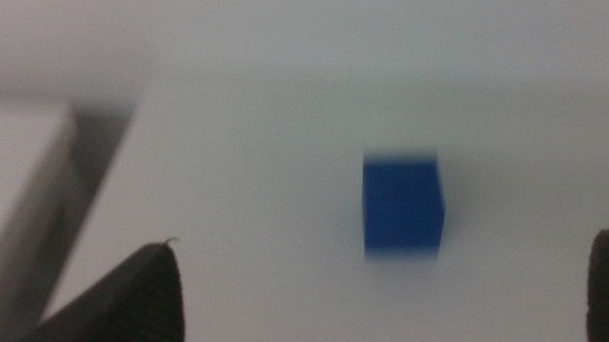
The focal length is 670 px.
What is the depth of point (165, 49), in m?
0.569
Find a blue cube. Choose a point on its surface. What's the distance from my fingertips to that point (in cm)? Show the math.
Where the fingertips would meet: pixel (385, 287), depth ≈ 11.9 cm
Blue cube: pixel (404, 211), depth ≈ 41.5 cm
Ahead = object depth - fingertip depth = 41.5 - 11.9 = 29.6 cm
Right of the fingertips ≈ 2.2 cm
Down from the fingertips ≈ 3.0 cm
Distance = √(ahead² + right² + down²) = √(29.6² + 2.2² + 3.0²) = 29.8 cm
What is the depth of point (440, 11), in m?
0.529
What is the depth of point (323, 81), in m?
0.580
